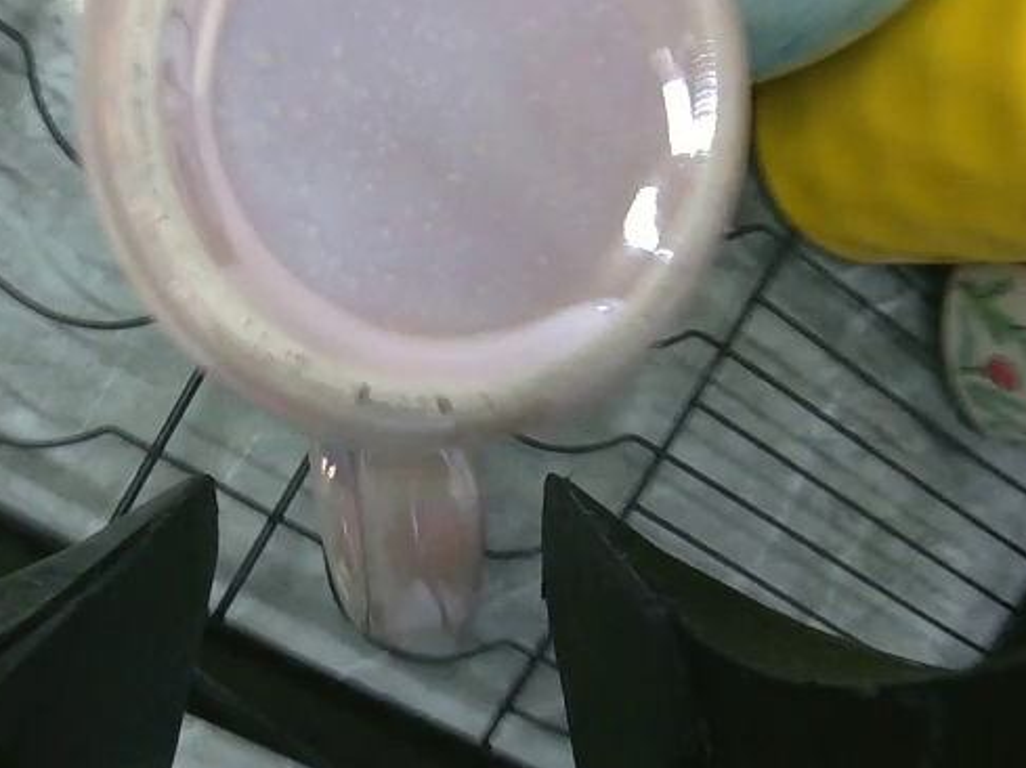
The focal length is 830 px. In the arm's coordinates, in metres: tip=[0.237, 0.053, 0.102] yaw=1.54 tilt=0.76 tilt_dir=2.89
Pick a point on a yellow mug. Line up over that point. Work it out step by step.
Yellow mug: pixel (907, 147)
Spot straight below the gripper: (327, 415)
Offset right in the picture ~ 0.119 m
Offset up in the picture ~ 0.067 m
Picture right, in the arm's axes = (cos(yaw), sin(yaw)) = (cos(1.54), sin(1.54)) = (0.031, 1.000)
Picture up, in the arm's axes = (-sin(yaw), cos(yaw)) = (-1.000, 0.031)
Move = offset right * picture right + offset up * picture up = 0.119 * (0.031, 1.000) + 0.067 * (-1.000, 0.031) = (-0.063, 0.121) m
New position = tip + move = (0.237, 0.053) + (-0.063, 0.121) = (0.174, 0.174) m
Distance to move = sqrt((-0.063)**2 + 0.121**2) = 0.136 m
Lined up already (within 0.02 m)? 0.136 >= 0.02, so no
